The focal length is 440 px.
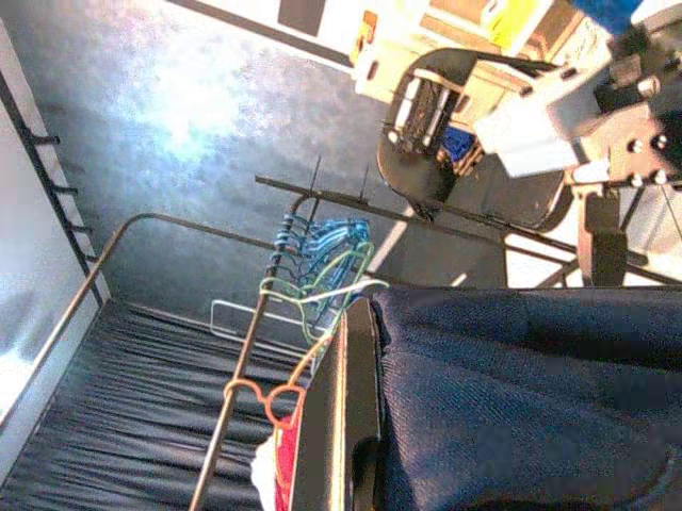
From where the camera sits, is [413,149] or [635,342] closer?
[635,342]

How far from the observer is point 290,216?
3.163 feet

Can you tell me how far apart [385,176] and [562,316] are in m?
0.987

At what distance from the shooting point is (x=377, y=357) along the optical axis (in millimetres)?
79

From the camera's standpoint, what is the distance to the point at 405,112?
3.367 ft

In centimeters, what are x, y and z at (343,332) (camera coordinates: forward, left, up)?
(8.3, 0.0, -1.5)

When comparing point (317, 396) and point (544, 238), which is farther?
point (544, 238)

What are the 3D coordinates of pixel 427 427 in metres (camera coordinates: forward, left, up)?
(0.064, -0.013, -0.026)

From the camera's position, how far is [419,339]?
0.263 ft

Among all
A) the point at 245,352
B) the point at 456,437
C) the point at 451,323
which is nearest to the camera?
the point at 456,437

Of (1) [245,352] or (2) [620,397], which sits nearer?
(2) [620,397]

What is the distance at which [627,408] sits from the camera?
0.071 m

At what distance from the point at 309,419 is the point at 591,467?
43mm

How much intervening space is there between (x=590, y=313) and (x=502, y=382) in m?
0.037

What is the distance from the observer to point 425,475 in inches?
2.38

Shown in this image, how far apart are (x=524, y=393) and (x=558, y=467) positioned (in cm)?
1.1

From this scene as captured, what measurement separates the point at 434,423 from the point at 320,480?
0.019 m

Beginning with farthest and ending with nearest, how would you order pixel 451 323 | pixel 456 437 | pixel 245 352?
pixel 245 352
pixel 451 323
pixel 456 437

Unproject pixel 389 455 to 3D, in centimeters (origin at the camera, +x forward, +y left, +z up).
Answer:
(6.3, -0.7, -3.0)

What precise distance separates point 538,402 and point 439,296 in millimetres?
30

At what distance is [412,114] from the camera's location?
1.015m

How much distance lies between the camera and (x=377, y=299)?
0.094m

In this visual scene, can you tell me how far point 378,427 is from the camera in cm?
6.6
